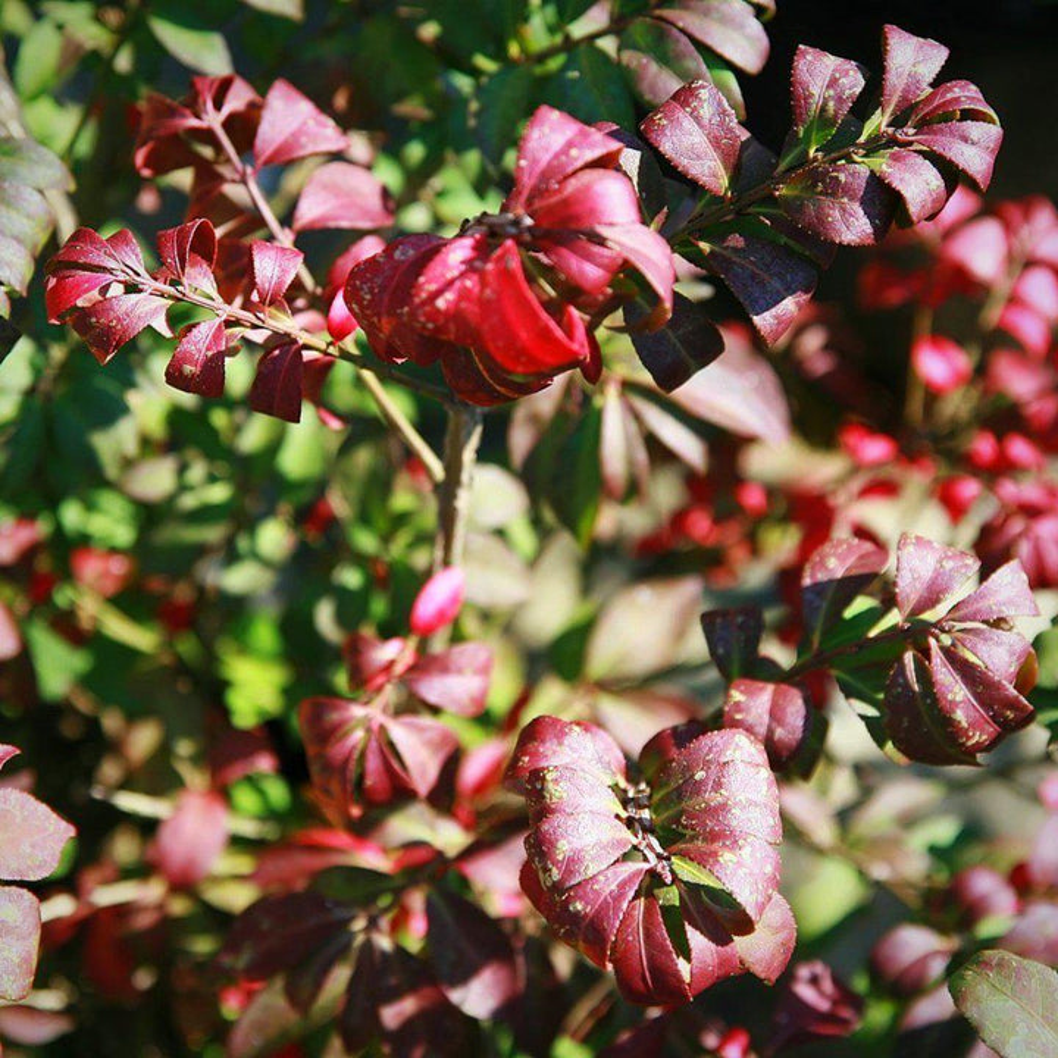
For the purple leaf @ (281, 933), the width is 1.7 centimeters.
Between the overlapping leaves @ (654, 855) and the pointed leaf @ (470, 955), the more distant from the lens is the pointed leaf.
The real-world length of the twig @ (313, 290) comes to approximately 9.5 centimeters.
